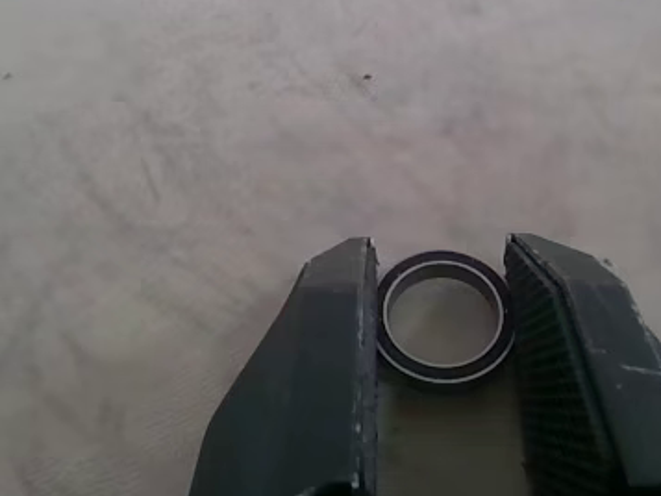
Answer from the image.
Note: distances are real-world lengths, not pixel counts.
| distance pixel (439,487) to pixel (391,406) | 1.2 centimeters. |
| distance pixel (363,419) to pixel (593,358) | 2.3 centimeters. |
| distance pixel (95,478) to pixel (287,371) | 3.7 centimeters. |
